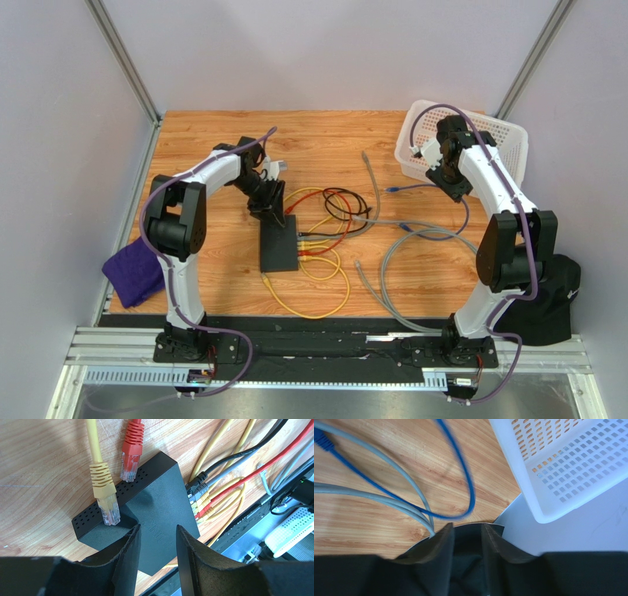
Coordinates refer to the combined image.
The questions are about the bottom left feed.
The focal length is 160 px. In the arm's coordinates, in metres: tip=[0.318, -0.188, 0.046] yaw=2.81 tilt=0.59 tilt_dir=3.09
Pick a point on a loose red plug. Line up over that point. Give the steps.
Loose red plug: at (129, 458)
Going straight down, the gripper lands at: (151, 520)
Error right in the image ≈ -0.010 m
Error up in the image ≈ 0.063 m
Image right, in the arm's axes = (cos(yaw), sin(yaw)) = (cos(2.81), sin(2.81)) = (-0.946, 0.326)
Image up, in the arm's axes = (-sin(yaw), cos(yaw)) = (-0.326, -0.946)
Move = error right × image right + error up × image up = -0.010 × (-0.946, 0.326) + 0.063 × (-0.326, -0.946) = (-0.011, -0.063) m
Goal = tip + move = (0.318, -0.188) + (-0.011, -0.063) = (0.307, -0.251) m
Distance to move = √((-0.011)² + (-0.063)²) = 0.064 m
Lined up already (within 0.02 m)? 0.064 ≥ 0.02, so no
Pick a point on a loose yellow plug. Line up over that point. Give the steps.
Loose yellow plug: at (107, 502)
Going straight down, the gripper lands at: (151, 520)
Error right in the image ≈ -0.038 m
Error up in the image ≈ 0.045 m
Image right, in the arm's axes = (cos(yaw), sin(yaw)) = (cos(2.81), sin(2.81)) = (-0.946, 0.326)
Image up, in the arm's axes = (-sin(yaw), cos(yaw)) = (-0.326, -0.946)
Move = error right × image right + error up × image up = -0.038 × (-0.946, 0.326) + 0.045 × (-0.326, -0.946) = (0.021, -0.055) m
Goal = tip + move = (0.318, -0.188) + (0.021, -0.055) = (0.339, -0.243) m
Distance to move = √(0.021² + (-0.055)²) = 0.059 m
Lined up already (within 0.02 m)? 0.059 ≥ 0.02, so no
